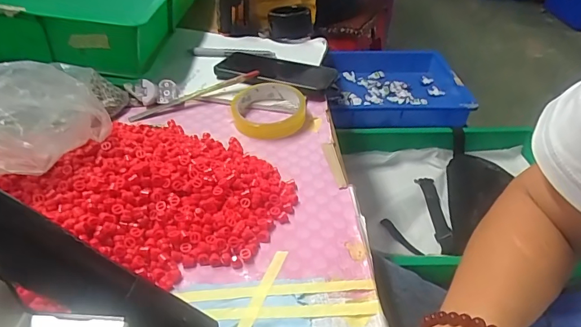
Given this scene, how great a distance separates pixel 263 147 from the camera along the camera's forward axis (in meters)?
0.50

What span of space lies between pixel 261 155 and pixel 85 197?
0.613 ft

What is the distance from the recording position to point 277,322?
1.034 feet

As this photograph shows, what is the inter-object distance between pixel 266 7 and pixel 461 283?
65.6cm

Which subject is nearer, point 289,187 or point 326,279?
point 326,279

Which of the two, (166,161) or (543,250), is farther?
(166,161)

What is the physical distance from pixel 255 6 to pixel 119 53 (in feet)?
0.98

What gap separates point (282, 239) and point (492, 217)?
0.585 ft

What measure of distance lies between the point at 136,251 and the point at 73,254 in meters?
0.10

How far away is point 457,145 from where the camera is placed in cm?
95.4

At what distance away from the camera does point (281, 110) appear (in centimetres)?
55.6

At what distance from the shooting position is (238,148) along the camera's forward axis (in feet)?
1.58

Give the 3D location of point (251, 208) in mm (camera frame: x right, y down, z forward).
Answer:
(-37, 42, 397)

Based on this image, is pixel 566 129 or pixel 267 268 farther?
pixel 267 268

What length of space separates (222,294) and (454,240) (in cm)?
54.3

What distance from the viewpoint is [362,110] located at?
117.9cm

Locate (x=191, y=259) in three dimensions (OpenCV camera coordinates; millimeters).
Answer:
(-84, 81, 359)

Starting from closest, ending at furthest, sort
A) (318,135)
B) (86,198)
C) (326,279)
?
1. (326,279)
2. (86,198)
3. (318,135)

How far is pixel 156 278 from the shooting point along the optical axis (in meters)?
0.34

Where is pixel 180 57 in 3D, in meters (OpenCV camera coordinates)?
(-0.182, -0.176, 0.705)

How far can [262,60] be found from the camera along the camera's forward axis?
2.243 ft

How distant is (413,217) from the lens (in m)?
0.82

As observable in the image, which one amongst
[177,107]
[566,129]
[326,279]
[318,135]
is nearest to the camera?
[566,129]
